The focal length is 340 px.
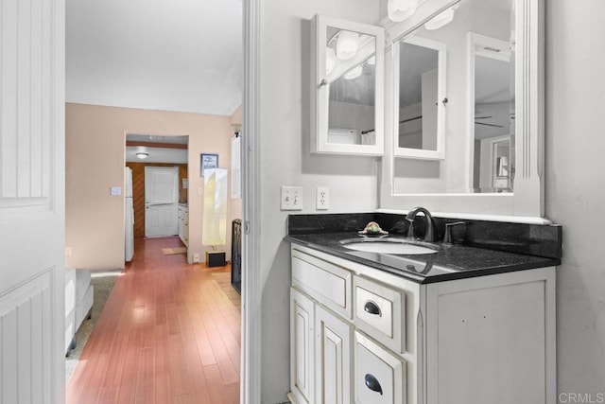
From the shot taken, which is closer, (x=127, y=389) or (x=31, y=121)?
(x=31, y=121)

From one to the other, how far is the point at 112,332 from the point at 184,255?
140 inches

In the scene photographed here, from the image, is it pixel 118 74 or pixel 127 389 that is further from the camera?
pixel 118 74

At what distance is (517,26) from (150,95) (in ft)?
14.6

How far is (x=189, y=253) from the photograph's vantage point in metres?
5.47

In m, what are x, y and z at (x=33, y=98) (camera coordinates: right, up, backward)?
(-0.81, 0.31, -1.01)

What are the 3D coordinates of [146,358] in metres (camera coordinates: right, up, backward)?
(-1.07, -1.06, -2.30)

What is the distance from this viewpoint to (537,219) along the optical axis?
1103mm

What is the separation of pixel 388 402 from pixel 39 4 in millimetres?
1582

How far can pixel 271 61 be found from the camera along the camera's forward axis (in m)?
1.67

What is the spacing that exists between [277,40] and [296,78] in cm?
20

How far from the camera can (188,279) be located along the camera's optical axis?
4484mm

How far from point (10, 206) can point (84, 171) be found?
462cm

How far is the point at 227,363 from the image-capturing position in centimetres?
224

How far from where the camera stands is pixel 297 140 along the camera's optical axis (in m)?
1.73

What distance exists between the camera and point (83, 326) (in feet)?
9.36

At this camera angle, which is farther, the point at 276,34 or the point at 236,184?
the point at 236,184

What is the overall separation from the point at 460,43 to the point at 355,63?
533 mm

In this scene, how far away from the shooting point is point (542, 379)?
1.04m

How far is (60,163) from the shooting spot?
120 centimetres

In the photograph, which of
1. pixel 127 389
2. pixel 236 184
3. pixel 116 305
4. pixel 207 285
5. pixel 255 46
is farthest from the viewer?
pixel 236 184

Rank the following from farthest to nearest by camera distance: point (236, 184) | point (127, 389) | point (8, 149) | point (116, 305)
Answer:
point (236, 184) > point (116, 305) > point (127, 389) > point (8, 149)

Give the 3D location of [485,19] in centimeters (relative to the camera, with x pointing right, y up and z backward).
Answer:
(72, 72, -133)
